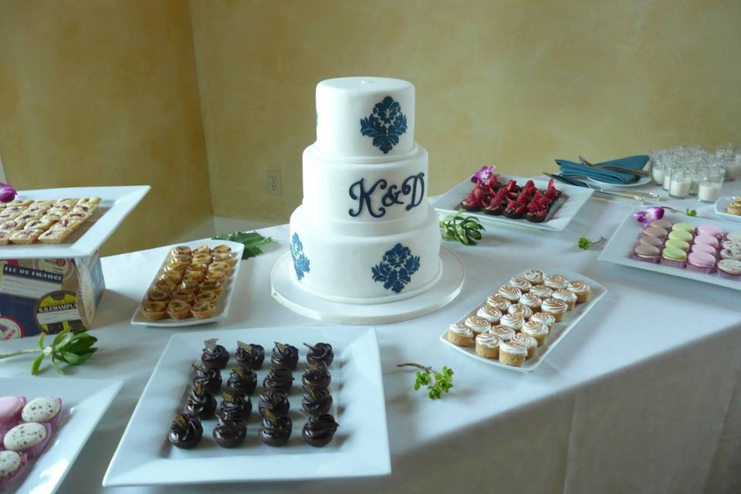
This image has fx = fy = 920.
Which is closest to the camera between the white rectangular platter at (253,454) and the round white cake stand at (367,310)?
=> the white rectangular platter
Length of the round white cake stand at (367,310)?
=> 0.30 meters
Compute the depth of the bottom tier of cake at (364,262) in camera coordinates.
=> 1.46 meters
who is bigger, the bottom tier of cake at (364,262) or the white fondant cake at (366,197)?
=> the white fondant cake
